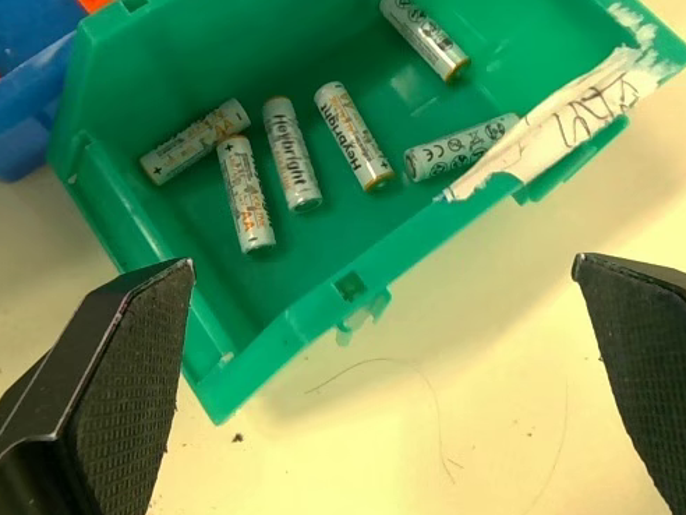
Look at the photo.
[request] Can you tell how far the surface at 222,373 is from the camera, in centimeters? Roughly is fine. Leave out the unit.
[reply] 16
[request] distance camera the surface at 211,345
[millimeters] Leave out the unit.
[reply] 185
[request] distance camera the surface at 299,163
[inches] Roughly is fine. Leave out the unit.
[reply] 9
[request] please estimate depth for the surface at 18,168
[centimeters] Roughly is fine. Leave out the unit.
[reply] 22
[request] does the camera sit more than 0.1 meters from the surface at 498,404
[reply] yes
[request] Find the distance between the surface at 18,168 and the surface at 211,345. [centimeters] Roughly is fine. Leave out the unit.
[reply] 12
